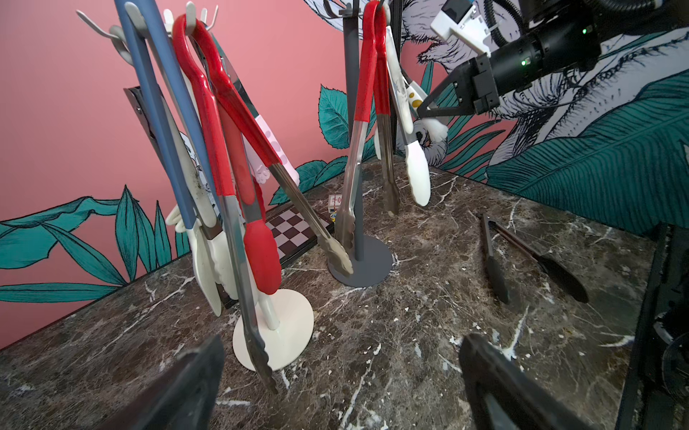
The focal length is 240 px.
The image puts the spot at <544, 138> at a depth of 0.618 metres.
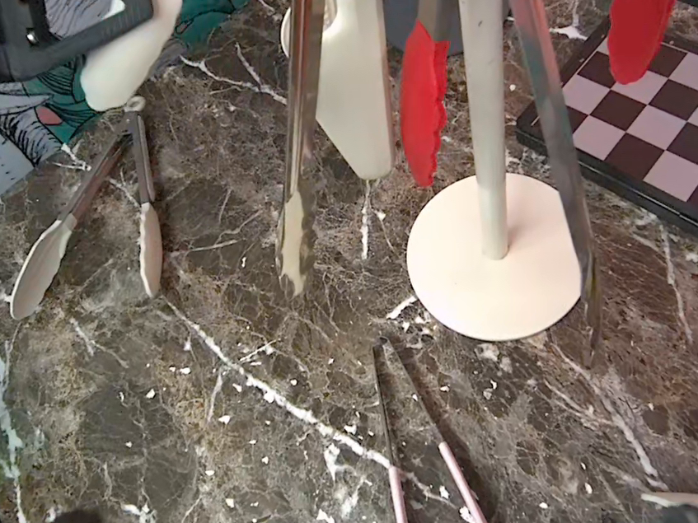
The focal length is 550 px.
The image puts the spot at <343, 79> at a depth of 0.233 metres.
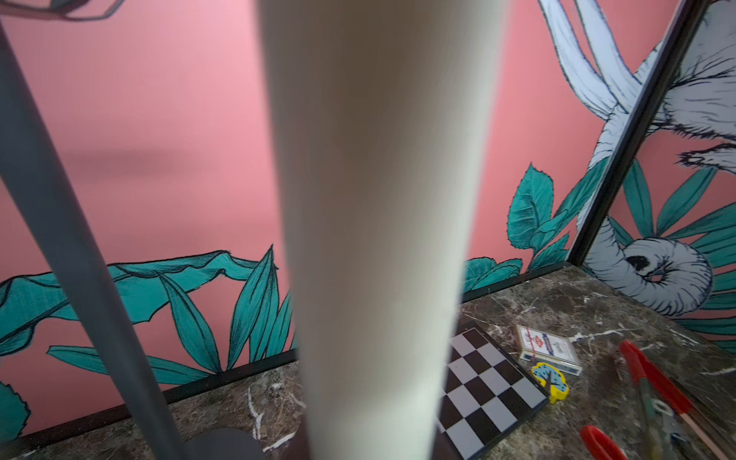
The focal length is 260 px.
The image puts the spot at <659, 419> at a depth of 0.371 metres.
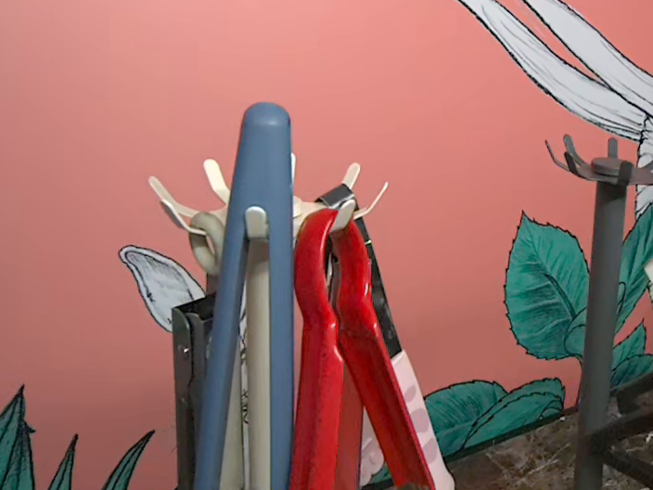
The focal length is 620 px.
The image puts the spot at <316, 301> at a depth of 0.243 metres.
